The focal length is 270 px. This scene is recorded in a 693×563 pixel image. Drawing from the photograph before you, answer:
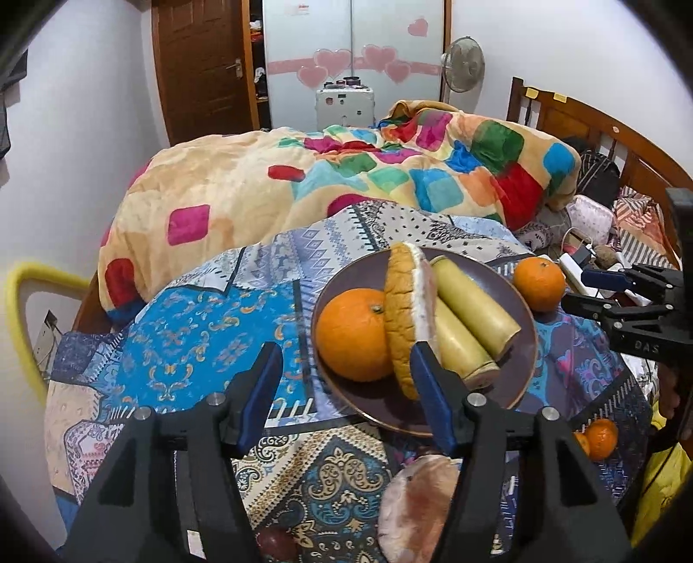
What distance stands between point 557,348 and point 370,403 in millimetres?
193

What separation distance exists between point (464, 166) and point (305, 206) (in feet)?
1.491

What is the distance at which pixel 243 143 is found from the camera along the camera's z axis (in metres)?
0.713

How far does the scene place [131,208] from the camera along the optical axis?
17.41 inches

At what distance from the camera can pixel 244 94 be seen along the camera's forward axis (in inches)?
70.94

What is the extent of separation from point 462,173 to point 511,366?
519 mm

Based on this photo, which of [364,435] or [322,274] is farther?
[322,274]

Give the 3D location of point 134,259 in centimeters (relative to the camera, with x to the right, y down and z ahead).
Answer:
(-44.3, -4.1, 42.4)

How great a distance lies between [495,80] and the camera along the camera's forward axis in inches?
46.93

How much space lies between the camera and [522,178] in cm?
50.2

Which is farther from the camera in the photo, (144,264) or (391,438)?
(144,264)

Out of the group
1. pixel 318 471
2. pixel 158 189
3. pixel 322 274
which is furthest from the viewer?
pixel 158 189

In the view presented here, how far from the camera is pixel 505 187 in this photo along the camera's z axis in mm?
536

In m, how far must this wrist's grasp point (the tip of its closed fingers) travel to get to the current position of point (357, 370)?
0.039

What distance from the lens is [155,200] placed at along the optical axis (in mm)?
456

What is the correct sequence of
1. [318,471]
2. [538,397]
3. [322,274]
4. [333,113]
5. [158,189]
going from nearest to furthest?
[318,471]
[538,397]
[322,274]
[158,189]
[333,113]

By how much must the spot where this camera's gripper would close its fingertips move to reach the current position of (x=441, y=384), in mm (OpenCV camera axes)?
(31, 0, -51)

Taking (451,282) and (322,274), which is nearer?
(451,282)

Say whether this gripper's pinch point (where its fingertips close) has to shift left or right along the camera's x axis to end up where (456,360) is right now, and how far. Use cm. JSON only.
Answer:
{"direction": "right", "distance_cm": 7.3}

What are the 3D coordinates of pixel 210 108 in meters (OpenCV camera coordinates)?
(-1.228, -1.538, 1.790)

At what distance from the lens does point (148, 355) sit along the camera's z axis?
8.02 inches

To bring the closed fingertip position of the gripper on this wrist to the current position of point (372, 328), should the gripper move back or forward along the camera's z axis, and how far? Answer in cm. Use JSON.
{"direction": "forward", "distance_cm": 2.9}

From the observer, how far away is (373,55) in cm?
141.9

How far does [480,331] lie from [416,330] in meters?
0.073

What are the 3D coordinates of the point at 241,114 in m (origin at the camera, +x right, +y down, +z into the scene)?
(-0.955, -1.479, 1.918)

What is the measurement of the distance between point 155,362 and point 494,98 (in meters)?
2.048

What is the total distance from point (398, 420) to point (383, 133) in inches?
40.12
